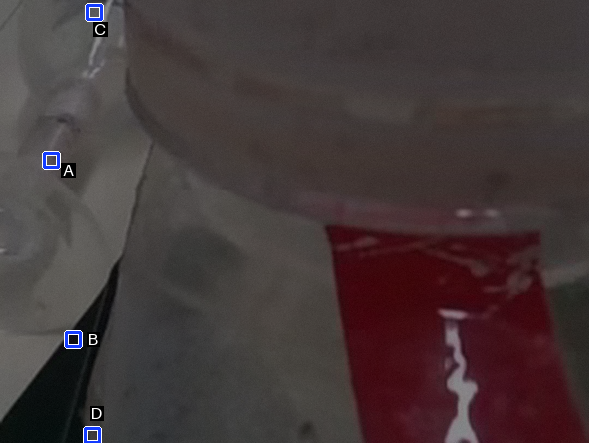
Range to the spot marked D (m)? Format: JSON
{"estimate_m": 0.064}
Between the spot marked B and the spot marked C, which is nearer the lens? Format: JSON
{"estimate": "spot marked B"}
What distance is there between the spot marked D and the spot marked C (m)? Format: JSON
{"estimate_m": 0.250}
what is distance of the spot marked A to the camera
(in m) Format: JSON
{"estimate_m": 0.267}
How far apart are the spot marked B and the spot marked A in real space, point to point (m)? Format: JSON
{"estimate_m": 0.206}
